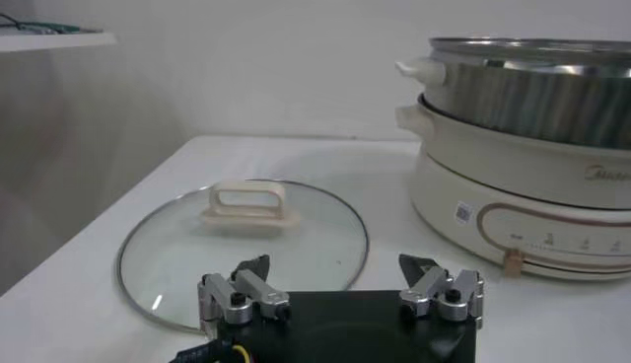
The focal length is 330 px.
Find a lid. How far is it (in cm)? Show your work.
Position in the image: (283, 219)
Edges: (119, 282), (358, 214)
Span in the image = sqrt((358 - 119)^2 + (282 - 214)^2) = 248 px
Physical span: about 28.2 cm
Distance = focal length * physical span / span in the image = 330 * 28.2 / 248 = 37.5 cm
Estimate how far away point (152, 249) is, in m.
0.364
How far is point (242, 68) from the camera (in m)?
0.671
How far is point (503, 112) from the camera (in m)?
0.289
